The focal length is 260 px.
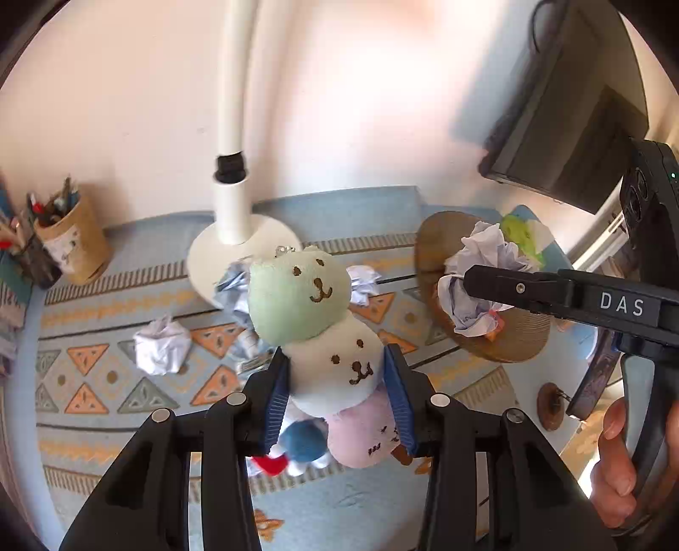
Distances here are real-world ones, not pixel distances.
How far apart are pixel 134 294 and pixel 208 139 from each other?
225 millimetres

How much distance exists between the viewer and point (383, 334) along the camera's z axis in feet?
1.066

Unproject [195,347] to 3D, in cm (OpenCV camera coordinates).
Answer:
(-16.1, 7.4, 26.0)

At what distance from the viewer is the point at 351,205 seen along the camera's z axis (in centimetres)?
43.9

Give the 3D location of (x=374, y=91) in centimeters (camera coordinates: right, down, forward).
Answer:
(5.0, -26.0, 28.2)

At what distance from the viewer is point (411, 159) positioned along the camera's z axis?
0.407 metres

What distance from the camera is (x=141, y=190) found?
0.282 m

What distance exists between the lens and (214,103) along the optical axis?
0.231 m

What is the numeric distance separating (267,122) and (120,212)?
0.865 feet

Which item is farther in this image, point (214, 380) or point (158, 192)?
point (158, 192)

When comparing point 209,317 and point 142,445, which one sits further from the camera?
point 209,317

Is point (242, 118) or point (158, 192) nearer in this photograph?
point (242, 118)

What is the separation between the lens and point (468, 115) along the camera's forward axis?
342mm

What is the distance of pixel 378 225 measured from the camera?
44.0 cm

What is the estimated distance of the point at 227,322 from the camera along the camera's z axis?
0.941 feet

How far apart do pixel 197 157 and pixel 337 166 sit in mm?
211

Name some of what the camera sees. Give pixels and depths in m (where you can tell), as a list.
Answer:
- round brown woven tray (437, 237): 0.404 m
- pen holder (74, 243)

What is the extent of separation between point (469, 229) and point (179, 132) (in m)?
0.474
